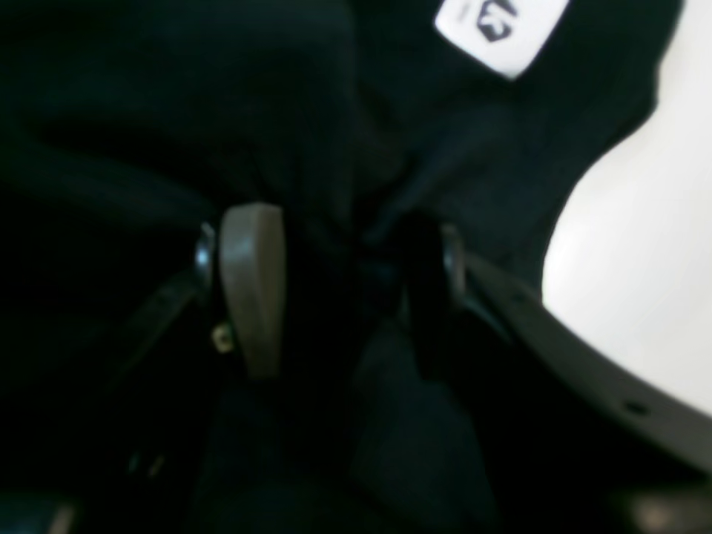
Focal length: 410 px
Question: Is the separation between the T-shirt at column 446, row 147 and the camera under 6 cm?
Answer: nope

Question: Which is closest to the camera between the surface at column 401, row 173 and the surface at column 598, row 269?
Answer: surface at column 401, row 173

Question: Depth to the surface at column 440, row 70, please. I need it in cm. Just the number.
Answer: 11.9

Question: camera to the surface at column 672, row 380 longer than camera to the surface at column 348, row 95?
Answer: yep

Question: closer one? the surface at column 337, row 204 / the surface at column 128, row 326
Answer: surface at column 128, row 326

